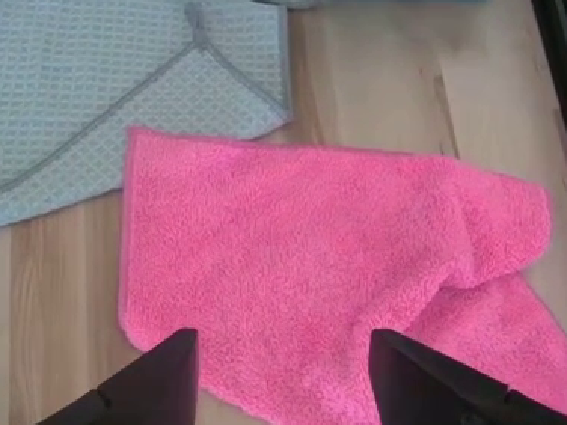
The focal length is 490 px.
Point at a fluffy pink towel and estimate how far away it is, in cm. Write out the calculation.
Pixel: (312, 290)
Opposite edges: (121, 285), (560, 325)
Apparent size = sqrt((560 - 121)**2 + (325 - 285)**2) = 441 px
Real size ~ 29.0 cm
Depth = focal length * real size / apparent size = 490 * 29.0 / 441 = 32.2 cm
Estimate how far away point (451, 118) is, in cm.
36.2
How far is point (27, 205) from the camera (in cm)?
29.5
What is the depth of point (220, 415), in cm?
28.8
